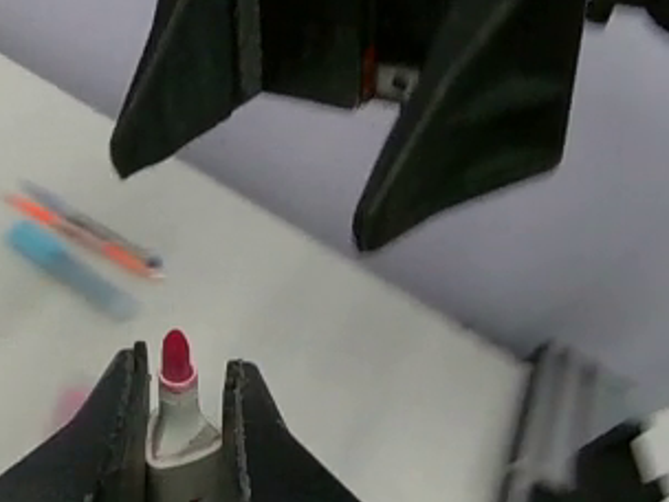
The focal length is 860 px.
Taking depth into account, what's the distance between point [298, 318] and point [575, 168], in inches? Roughly 10.8 in.
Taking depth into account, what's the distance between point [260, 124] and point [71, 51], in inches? Roughly 8.7 in.
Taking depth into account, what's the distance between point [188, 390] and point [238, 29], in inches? Roughly 7.2 in.
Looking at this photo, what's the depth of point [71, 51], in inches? Close to 34.7 in.
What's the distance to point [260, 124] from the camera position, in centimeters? Maybe 85.1 cm.
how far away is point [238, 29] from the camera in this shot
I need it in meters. Looks like 0.286 m.
